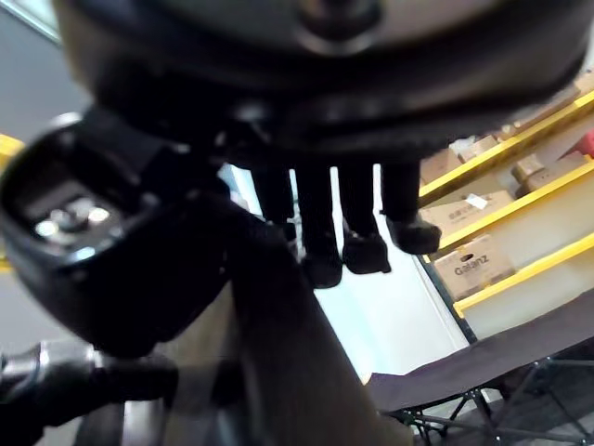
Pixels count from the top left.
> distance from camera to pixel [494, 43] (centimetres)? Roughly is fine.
Approximately 5 centimeters.
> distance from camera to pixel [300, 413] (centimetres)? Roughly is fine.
Approximately 6 centimeters.
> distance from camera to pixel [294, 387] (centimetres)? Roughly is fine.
Approximately 7 centimeters.
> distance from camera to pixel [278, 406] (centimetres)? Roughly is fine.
Approximately 7 centimeters.
